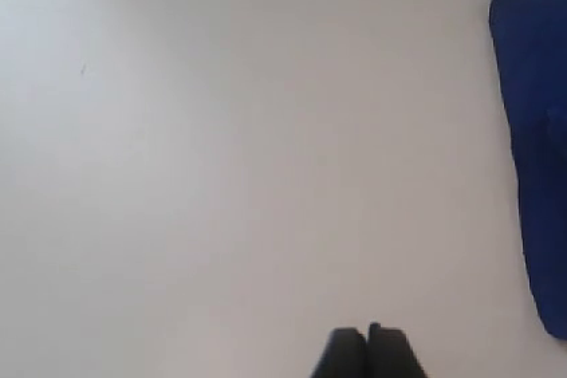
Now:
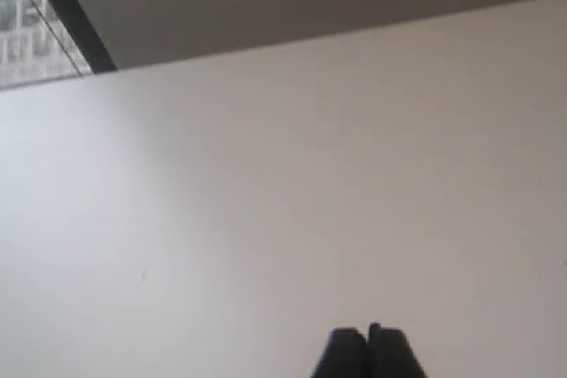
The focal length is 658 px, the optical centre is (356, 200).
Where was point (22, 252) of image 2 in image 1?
out of view
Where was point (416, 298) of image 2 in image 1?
[379, 115]
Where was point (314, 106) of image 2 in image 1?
out of view
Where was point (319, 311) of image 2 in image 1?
[277, 125]
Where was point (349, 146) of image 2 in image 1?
out of view
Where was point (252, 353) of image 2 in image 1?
[206, 165]
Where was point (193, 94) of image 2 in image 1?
out of view
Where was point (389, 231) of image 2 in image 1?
[354, 44]
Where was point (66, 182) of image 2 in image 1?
out of view
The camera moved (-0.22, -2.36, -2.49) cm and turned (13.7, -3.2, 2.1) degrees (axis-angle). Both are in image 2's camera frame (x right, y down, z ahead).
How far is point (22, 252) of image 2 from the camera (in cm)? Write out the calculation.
Same point in image 1: out of view, so can't triangulate
Depth by eye ≈ 63.2 cm
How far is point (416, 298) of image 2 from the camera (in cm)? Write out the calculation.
Same point in image 1: (379, 115)
Lens distortion: small
Corrected for the turn = (379, 115) rotated by (-13.7, 3.2, -2.1) degrees = (416, 272)
Parallax in y = 272 - 298 = -26 px
Pixels from centre = 272 - 200 = 72 px
Depth = (focal length * move down - pixels from centre * move ahead) / parallax = (658 * (-2.36) - 72 * (-2.49)) / (-26) = (-1552.88 - (-179.28)) / (-26) = -1373.6 / (-26) = 52.8 cm
